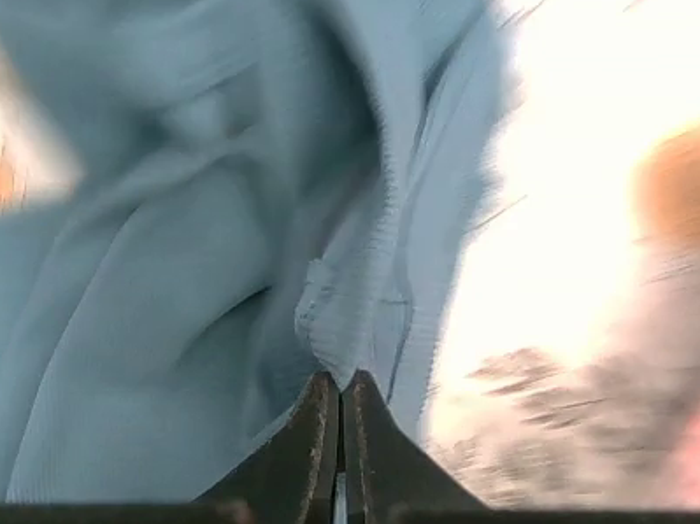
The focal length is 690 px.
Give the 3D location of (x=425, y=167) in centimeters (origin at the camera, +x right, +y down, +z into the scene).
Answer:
(2.5, -3.1, 22.8)

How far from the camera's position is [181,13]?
9.13 inches

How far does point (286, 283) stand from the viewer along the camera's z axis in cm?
23.3

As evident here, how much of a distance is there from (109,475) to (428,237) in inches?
5.19

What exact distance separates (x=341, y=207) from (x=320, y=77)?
1.71 inches

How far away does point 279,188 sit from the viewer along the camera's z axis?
0.237 metres

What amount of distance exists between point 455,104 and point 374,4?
0.134ft

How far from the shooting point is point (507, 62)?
0.746ft

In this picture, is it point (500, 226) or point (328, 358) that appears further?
point (500, 226)

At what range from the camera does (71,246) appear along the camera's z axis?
235 mm

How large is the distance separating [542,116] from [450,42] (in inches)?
1.77

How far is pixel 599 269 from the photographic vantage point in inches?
9.84

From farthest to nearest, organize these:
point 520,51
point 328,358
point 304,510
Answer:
point 520,51 → point 328,358 → point 304,510

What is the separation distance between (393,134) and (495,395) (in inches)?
3.99

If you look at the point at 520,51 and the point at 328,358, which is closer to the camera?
the point at 328,358

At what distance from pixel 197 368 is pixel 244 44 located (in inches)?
4.34

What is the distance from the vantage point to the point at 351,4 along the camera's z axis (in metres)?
0.224

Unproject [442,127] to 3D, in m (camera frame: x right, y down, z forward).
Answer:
(0.030, -0.044, 0.226)

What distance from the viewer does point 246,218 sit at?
239 mm

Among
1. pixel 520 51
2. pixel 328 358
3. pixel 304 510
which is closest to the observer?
pixel 304 510

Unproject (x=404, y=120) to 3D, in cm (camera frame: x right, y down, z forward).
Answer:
(1.7, -4.5, 22.2)

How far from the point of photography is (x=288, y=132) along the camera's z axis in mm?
232
